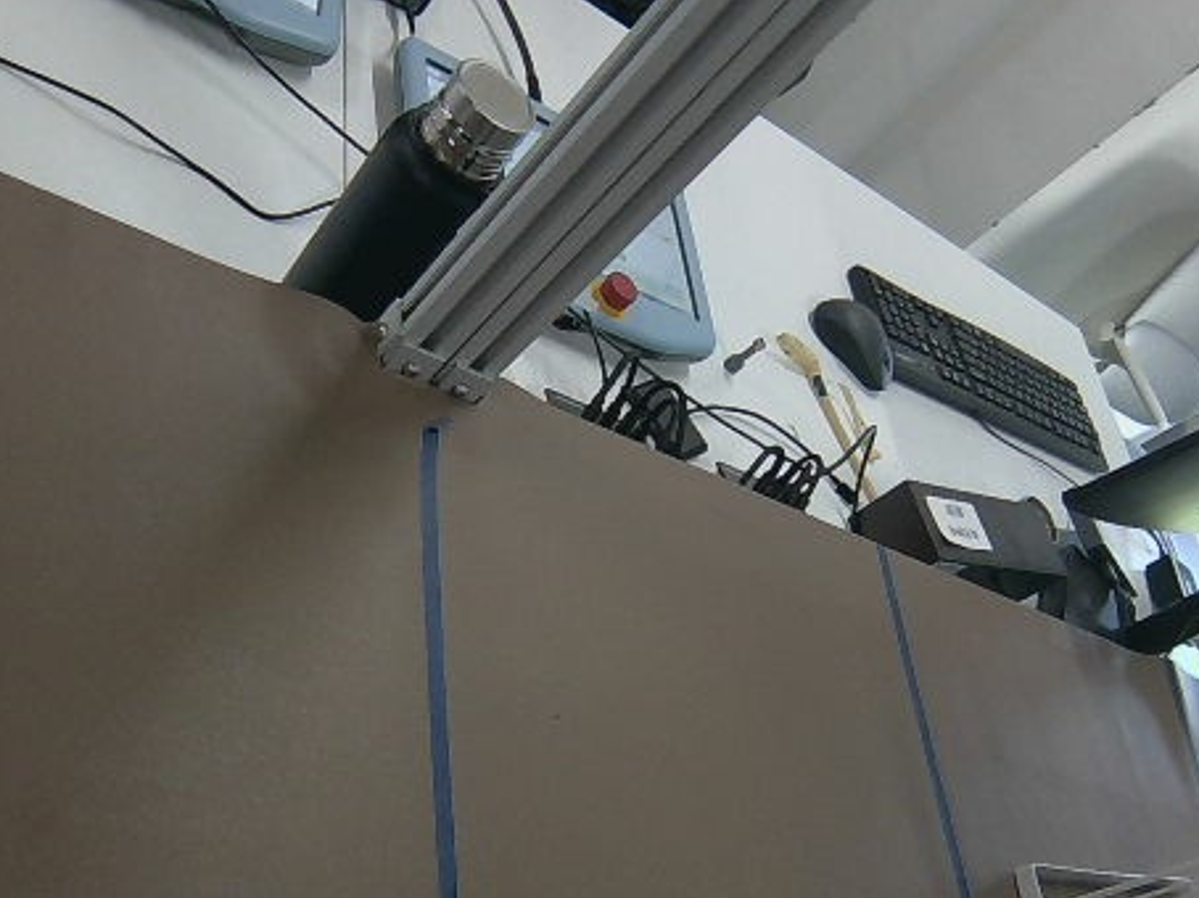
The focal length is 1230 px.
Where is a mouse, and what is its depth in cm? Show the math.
Location: (841, 323)
Edge pixels: (824, 302), (892, 375)
Span in pixels = sqrt((892 - 824)**2 + (375 - 302)**2) = 100 px
Physical span ~ 10.2 cm
Distance from the camera = focal length * physical span / span in pixels = 1230 * 10.2 / 100 = 125.5 cm
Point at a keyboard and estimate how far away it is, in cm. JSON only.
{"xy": [952, 363], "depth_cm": 137.4}
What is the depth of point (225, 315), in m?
0.613
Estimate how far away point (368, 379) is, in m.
0.654
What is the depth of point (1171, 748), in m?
1.067
